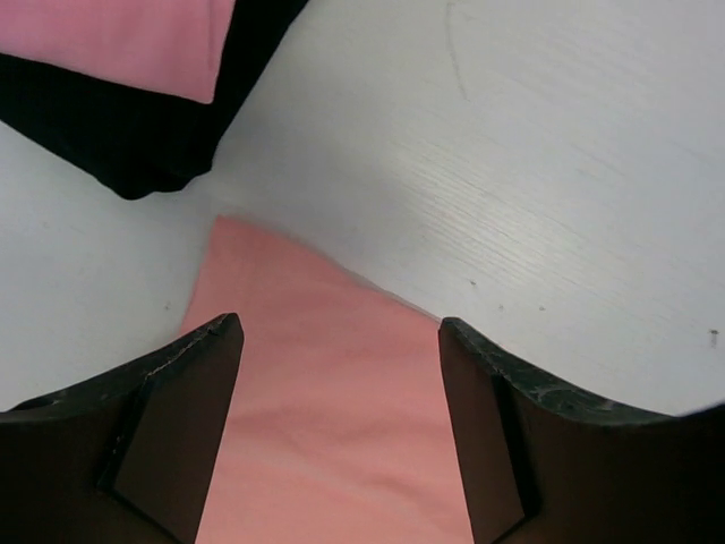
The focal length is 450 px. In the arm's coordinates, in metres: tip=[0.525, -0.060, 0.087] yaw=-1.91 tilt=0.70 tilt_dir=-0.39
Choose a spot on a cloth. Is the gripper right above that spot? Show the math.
Cloth: at (338, 450)
Where the gripper would land: (338, 285)
Gap right in the picture: about -0.001 m
Gap up in the picture: about -0.090 m
Picture right, in the arm's axes = (cos(yaw), sin(yaw)) = (cos(-1.91), sin(-1.91)) = (-0.333, -0.943)
Picture up, in the arm's axes = (-sin(yaw), cos(yaw)) = (0.943, -0.333)
Move = gap right * picture right + gap up * picture up = -0.001 * (-0.333, -0.943) + (-0.090) * (0.943, -0.333) = (-0.085, 0.031) m
Goal = tip + move = (0.525, -0.060) + (-0.085, 0.031) = (0.440, -0.029) m
Distance to move = sqrt((-0.085)^2 + 0.031^2) = 0.090 m
Lined up (within 0.02 m)? 0.090 >= 0.02, so no
